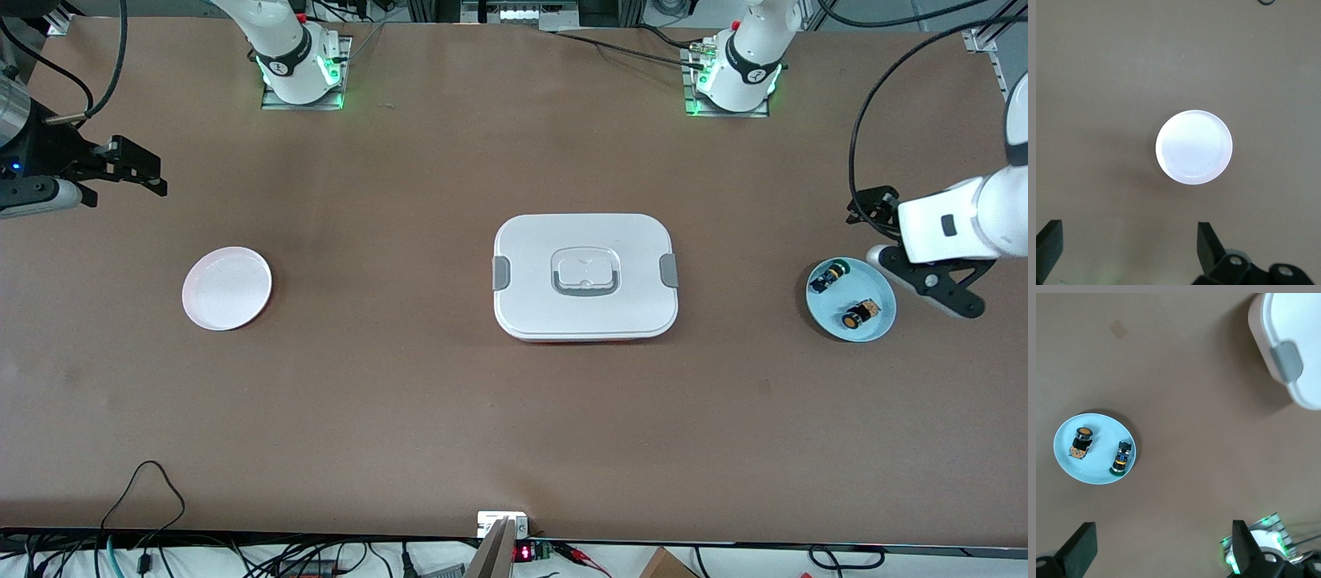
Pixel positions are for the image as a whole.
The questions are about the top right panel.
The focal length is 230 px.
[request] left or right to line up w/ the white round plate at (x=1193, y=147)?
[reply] Right.
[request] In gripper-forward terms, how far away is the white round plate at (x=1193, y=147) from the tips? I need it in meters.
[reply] 0.407m.
